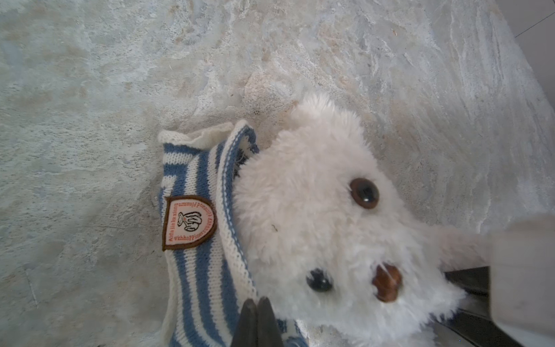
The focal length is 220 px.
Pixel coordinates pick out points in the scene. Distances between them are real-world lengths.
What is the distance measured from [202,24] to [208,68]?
0.048 m

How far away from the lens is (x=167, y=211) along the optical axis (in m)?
0.143

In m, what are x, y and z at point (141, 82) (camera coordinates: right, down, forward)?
(-0.119, -0.073, 0.186)

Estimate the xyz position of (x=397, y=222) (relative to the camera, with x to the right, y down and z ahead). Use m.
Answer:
(0.066, 0.026, 0.130)

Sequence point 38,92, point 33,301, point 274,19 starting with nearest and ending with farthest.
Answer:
point 33,301, point 38,92, point 274,19

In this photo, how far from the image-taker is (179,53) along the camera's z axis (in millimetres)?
208

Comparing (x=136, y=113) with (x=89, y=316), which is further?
(x=136, y=113)

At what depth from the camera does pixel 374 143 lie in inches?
10.88

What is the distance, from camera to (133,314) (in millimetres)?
142

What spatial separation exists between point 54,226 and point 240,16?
249 millimetres

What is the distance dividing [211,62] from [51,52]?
4.97 inches

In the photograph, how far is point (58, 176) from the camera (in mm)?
145

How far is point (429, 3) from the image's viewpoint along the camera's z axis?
1.349 feet

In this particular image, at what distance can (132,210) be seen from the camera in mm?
158

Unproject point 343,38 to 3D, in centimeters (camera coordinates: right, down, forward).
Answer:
(8.3, -16.2, 30.5)

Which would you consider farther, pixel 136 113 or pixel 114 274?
pixel 136 113

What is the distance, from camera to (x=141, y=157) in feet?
0.558

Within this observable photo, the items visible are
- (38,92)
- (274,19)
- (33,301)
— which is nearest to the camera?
(33,301)

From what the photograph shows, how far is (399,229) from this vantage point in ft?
0.417

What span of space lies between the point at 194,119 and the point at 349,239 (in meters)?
0.156

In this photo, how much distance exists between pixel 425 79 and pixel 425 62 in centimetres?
3.0

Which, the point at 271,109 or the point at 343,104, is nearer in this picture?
the point at 271,109

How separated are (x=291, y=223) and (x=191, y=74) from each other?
167 millimetres
